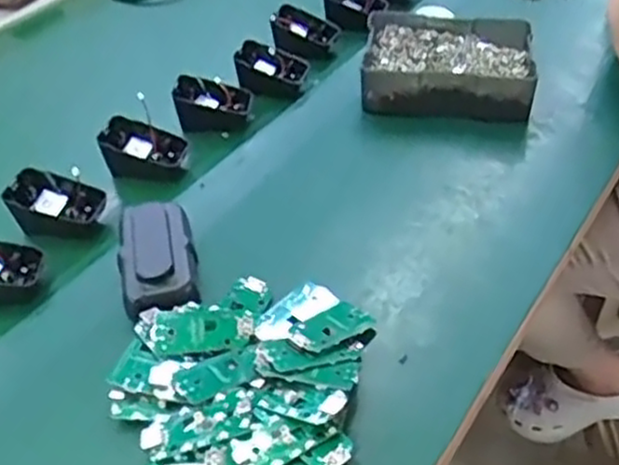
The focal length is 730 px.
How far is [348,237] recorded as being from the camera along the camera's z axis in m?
0.56

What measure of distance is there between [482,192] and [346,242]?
0.13 metres

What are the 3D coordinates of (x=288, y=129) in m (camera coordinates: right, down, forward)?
(-0.019, -0.096, 0.699)

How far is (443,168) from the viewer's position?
0.63 metres

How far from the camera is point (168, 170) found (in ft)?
2.14

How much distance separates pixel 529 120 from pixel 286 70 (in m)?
0.24

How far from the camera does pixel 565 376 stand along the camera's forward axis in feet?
3.40

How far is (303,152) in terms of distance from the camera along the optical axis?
0.65 m

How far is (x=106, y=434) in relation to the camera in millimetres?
437

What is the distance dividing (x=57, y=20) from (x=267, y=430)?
72.6 cm

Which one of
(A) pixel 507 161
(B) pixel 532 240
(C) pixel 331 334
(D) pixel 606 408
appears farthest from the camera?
(D) pixel 606 408

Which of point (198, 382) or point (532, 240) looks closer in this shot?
point (198, 382)

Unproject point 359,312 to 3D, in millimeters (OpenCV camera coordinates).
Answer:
(35, 55, 501)

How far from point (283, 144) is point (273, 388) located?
283 millimetres

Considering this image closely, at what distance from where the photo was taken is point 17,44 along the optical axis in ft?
3.12

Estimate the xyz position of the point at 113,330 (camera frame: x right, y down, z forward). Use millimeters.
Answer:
(-131, 66, 503)

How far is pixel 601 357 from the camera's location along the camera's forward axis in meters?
1.00

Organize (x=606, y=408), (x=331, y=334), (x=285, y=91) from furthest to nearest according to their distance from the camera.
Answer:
(x=606, y=408) → (x=285, y=91) → (x=331, y=334)

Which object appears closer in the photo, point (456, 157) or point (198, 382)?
point (198, 382)

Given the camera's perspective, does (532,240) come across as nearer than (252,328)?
No

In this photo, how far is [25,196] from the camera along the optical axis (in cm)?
59.3

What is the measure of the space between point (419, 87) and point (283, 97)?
151 millimetres

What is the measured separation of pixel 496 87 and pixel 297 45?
24.1 centimetres
